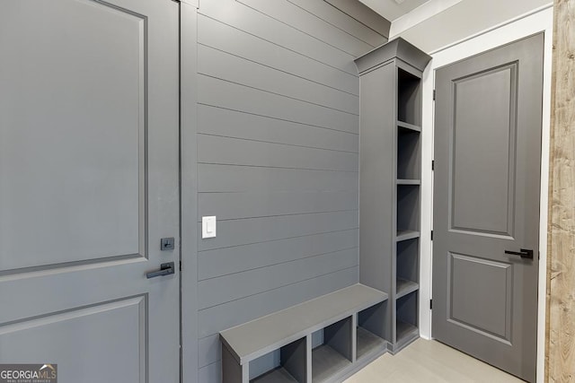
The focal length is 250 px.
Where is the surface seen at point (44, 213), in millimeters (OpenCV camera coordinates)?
(-1060, 94, 1112)

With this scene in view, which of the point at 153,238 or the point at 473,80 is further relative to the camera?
the point at 473,80

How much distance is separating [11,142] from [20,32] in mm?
457

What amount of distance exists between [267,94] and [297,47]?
19.6 inches

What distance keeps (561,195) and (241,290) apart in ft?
6.01

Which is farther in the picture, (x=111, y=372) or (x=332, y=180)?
(x=332, y=180)

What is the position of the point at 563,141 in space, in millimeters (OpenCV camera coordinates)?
(1377, -251, 1271)

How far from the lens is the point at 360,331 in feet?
7.67

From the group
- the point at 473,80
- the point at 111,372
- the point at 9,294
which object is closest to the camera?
the point at 9,294

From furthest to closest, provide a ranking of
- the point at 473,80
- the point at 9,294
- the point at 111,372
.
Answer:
the point at 473,80, the point at 111,372, the point at 9,294

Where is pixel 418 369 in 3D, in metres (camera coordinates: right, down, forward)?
(1.01, 1.37, 1.97)

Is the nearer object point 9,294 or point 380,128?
point 9,294

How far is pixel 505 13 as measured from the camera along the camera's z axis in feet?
6.12

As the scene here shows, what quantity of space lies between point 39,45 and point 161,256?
1095 mm

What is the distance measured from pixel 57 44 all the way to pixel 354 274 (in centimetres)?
249

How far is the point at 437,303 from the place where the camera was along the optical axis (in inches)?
91.6

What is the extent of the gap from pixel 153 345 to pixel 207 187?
2.94 ft

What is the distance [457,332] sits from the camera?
2197 mm

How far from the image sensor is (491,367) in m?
1.99

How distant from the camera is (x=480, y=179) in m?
2.06

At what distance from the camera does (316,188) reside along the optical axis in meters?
2.07

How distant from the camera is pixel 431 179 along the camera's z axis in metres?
2.36

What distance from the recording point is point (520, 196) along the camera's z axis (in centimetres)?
186
